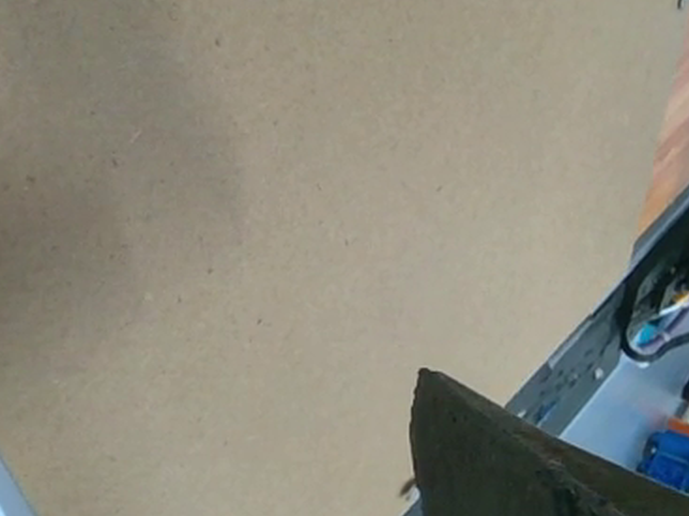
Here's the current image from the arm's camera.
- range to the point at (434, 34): 22.4 cm
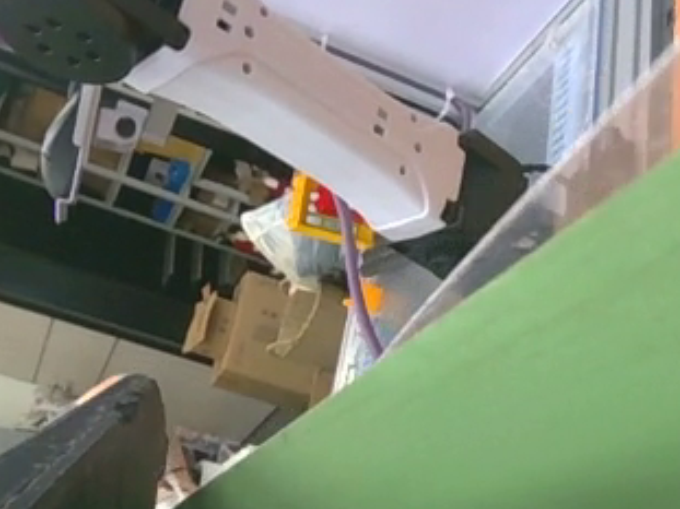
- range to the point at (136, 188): 554.3 cm
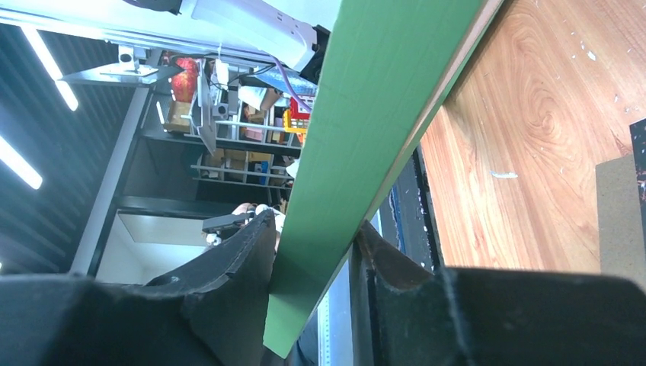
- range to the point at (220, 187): 499.3 cm
